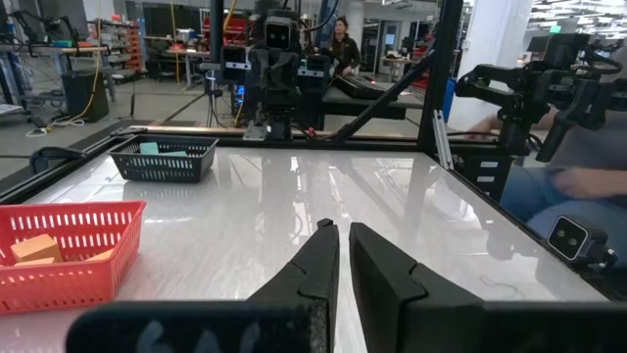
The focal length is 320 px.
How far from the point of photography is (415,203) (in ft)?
1.65

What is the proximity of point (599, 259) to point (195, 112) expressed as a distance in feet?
10.18

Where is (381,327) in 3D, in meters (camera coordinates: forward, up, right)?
(0.069, -0.032, 0.014)

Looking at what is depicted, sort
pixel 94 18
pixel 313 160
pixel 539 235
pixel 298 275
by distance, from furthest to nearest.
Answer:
pixel 94 18 > pixel 313 160 > pixel 539 235 > pixel 298 275

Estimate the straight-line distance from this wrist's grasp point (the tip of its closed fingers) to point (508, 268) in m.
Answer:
0.36

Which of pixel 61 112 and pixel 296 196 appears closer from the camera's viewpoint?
pixel 296 196

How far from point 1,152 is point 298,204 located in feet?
9.50

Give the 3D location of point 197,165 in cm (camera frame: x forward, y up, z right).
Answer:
(51.6, 2.3, -19.4)

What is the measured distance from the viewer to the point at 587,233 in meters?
0.36

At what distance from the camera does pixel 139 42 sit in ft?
12.48

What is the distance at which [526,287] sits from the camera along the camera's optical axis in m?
0.35

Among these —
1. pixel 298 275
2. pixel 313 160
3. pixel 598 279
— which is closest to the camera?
pixel 298 275

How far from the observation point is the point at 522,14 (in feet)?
8.94

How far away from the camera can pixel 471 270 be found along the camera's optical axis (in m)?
0.37

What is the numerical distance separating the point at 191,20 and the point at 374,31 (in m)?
2.21

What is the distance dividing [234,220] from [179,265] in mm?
99

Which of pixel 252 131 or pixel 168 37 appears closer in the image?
pixel 252 131

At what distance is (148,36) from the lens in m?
3.82

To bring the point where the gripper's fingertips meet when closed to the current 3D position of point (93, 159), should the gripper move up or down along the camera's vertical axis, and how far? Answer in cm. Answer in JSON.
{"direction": "up", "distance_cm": 5.7}

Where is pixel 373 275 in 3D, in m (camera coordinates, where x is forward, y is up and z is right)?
(0.074, -0.022, 0.013)

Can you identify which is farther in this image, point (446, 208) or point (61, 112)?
point (61, 112)

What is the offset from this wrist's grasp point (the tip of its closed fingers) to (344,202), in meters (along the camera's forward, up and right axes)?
(0.386, -0.017, 0.034)

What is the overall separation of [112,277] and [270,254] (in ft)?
0.54

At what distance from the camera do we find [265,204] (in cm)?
47.8

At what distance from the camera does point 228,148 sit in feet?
2.16

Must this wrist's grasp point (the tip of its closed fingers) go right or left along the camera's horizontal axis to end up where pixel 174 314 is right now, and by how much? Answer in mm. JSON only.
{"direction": "left", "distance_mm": 26}

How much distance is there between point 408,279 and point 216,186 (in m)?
0.49
